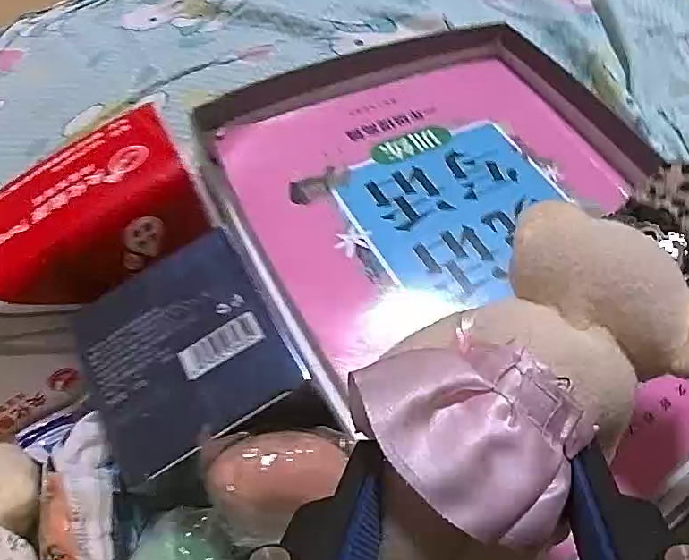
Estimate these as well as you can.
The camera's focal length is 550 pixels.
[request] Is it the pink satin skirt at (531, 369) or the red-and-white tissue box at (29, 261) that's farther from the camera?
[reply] red-and-white tissue box
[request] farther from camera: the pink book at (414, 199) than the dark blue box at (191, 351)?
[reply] yes
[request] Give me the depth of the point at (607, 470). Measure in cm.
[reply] 9.2
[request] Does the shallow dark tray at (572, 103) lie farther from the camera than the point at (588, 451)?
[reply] yes
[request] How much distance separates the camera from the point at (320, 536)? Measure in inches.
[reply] 3.3
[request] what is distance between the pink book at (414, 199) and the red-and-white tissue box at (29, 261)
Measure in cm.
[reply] 19.3
